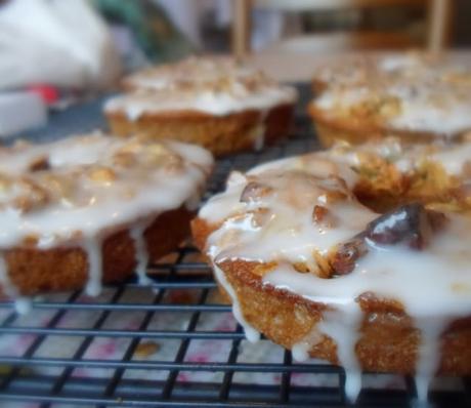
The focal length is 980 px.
Which one is physically bigger: the glazed doughnut seen at (205,105), or the toasted nut piece seen at (405,227)?
The glazed doughnut
Please tell me whether the glazed doughnut seen at (205,105) or the toasted nut piece seen at (405,227) is farther from the camera.
The glazed doughnut
Checking: how far is the glazed doughnut seen at (205,105) from the toasted nut piece seen at (405,227), in metres?
0.164 metres
